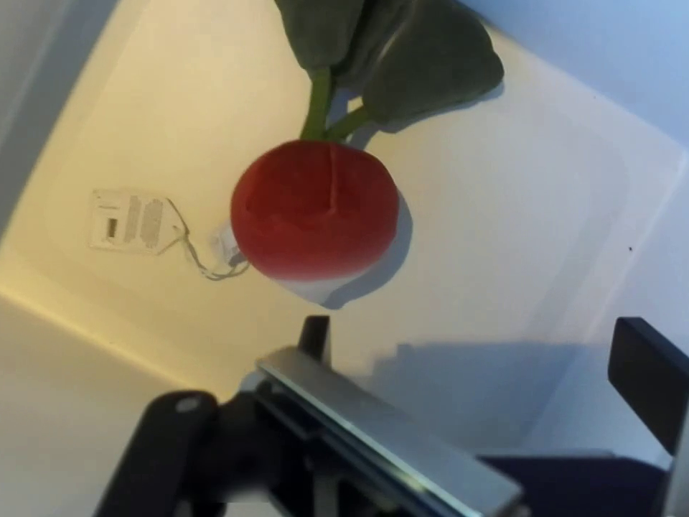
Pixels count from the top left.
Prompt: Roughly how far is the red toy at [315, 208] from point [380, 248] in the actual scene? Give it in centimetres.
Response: 3.6 cm.

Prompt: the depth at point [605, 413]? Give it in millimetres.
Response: 271 mm.

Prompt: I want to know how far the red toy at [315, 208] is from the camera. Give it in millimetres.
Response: 234 mm.

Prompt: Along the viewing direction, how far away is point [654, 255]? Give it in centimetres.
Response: 29.2 cm.

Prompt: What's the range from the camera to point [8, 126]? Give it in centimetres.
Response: 30.3 cm.

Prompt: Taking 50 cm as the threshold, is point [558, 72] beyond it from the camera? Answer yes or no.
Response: No.

